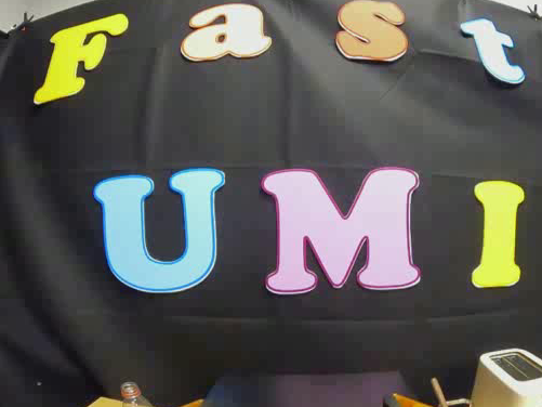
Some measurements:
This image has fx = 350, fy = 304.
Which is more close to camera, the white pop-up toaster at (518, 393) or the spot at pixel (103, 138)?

Of the white pop-up toaster at (518, 393) and the spot at pixel (103, 138), the camera is closer to the white pop-up toaster at (518, 393).

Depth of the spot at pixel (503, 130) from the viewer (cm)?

The spot at pixel (503, 130) has a depth from the camera of 94.7 centimeters.

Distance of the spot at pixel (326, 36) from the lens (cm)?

From the lens, the spot at pixel (326, 36) is about 103.4 centimeters away.

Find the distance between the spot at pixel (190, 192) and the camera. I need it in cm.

In camera coordinates, the spot at pixel (190, 192) has a depth of 87.9 centimeters.

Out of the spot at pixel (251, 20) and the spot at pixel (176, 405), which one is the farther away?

Checking the spot at pixel (251, 20) against the spot at pixel (176, 405), the farther from the camera turns out to be the spot at pixel (251, 20).

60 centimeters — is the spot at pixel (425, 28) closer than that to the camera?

No

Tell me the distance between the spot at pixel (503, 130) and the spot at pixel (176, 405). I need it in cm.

From the spot at pixel (503, 130) to the spot at pixel (176, 405) it is 133.8 centimeters.

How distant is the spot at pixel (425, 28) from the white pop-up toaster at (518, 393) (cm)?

Measured in 3D, the distance from the white pop-up toaster at (518, 393) to the spot at pixel (425, 28) is 130.1 centimeters.

